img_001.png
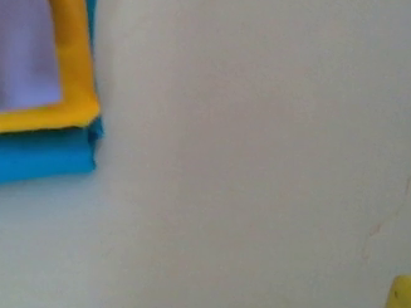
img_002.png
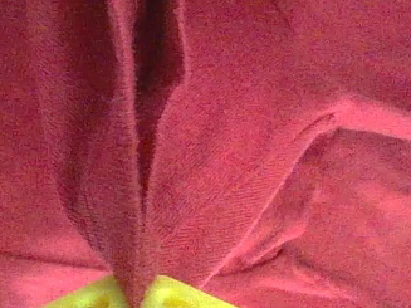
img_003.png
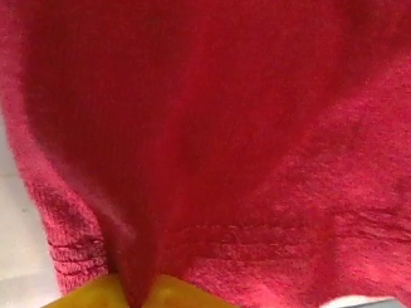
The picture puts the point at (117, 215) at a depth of 88 mm.
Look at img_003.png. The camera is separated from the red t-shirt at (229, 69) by 84 mm.
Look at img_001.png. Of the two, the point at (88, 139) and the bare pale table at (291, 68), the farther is the bare pale table at (291, 68).
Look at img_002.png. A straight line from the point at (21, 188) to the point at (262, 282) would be 113 mm long.
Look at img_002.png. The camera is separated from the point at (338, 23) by 195 mm.
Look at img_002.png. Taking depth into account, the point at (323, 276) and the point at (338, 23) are 118 mm apart.
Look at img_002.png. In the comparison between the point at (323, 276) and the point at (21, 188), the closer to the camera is the point at (21, 188).
